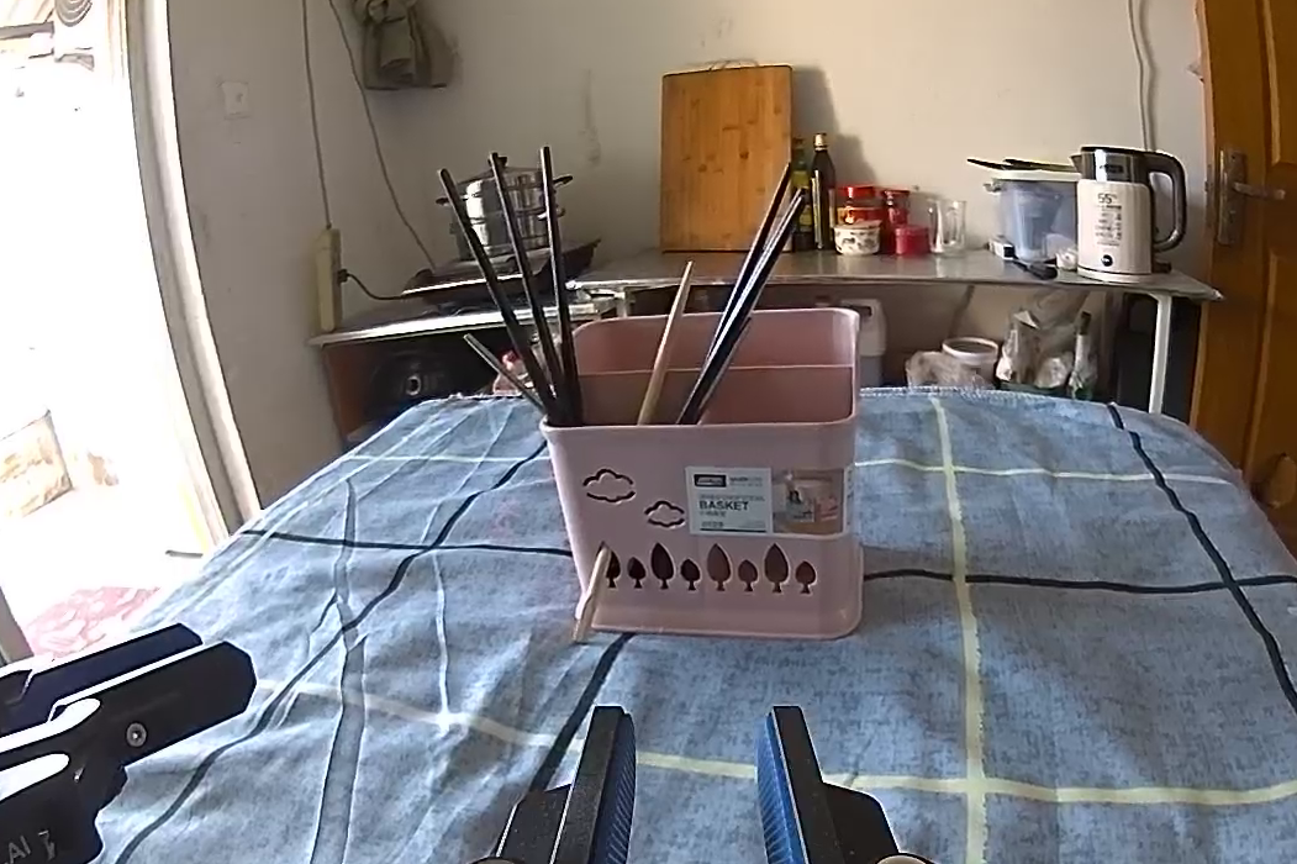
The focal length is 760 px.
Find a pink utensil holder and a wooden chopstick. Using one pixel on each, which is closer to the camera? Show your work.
Pink utensil holder: at (773, 440), depth ≈ 32.7 cm
Wooden chopstick: at (670, 327), depth ≈ 37.0 cm
Compare the depths: 32.7 < 37.0
Closer: pink utensil holder
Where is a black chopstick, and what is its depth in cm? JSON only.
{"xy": [547, 349], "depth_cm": 36.2}
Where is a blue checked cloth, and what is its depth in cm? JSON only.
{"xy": [1096, 695], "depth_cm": 29.5}
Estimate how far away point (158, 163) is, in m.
1.116
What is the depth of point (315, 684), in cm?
36.0
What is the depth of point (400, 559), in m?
0.468
